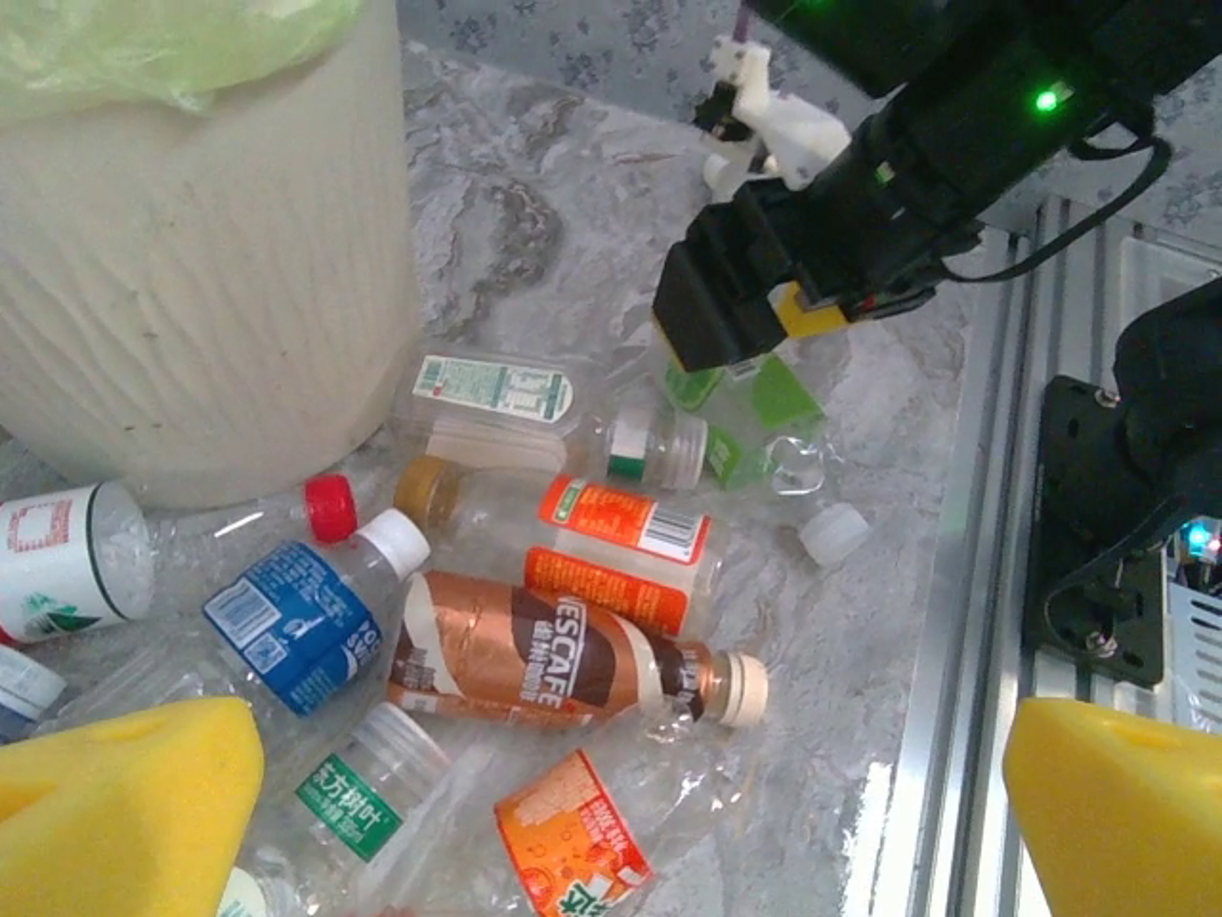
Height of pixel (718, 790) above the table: 4.8 centimetres.
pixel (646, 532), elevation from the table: 6.2 centimetres.
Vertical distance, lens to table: 35.6 centimetres.
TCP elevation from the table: 26.0 centimetres.
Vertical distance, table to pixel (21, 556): 6.0 centimetres.
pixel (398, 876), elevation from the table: 0.0 centimetres.
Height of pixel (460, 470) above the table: 2.7 centimetres.
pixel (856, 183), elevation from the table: 18.2 centimetres.
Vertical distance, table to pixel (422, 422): 4.9 centimetres.
